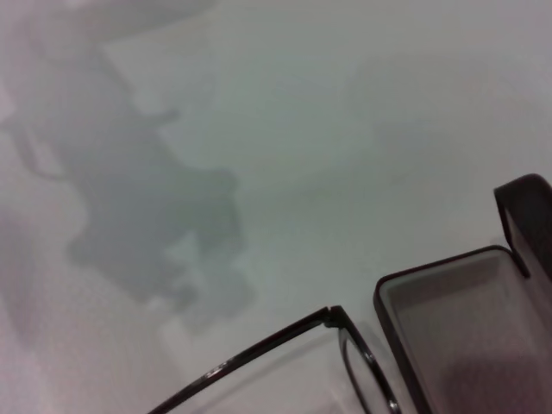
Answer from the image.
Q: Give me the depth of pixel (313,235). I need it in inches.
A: 10.6 in
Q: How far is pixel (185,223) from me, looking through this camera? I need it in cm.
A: 27.6 cm
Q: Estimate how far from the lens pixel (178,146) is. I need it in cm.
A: 30.2 cm
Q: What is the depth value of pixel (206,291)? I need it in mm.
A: 257 mm
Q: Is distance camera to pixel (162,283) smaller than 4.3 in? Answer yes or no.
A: No
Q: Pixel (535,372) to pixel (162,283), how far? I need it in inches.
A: 6.9 in
